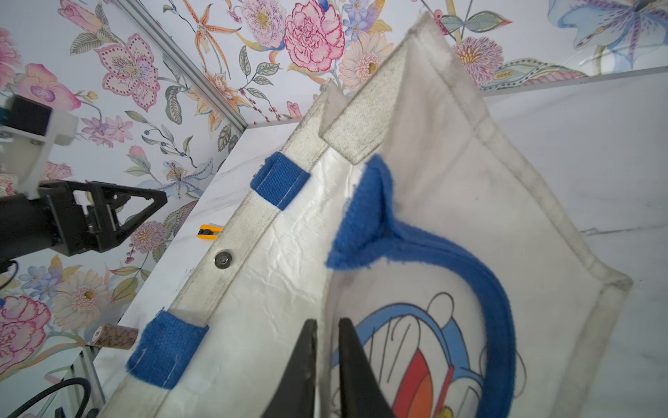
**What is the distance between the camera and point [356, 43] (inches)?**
18.2 inches

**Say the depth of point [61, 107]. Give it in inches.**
20.9 inches

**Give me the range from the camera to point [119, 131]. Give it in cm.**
61.1 centimetres

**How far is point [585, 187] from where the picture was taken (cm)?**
26.5 centimetres

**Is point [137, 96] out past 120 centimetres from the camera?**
no

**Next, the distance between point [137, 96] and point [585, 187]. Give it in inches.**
36.2 inches

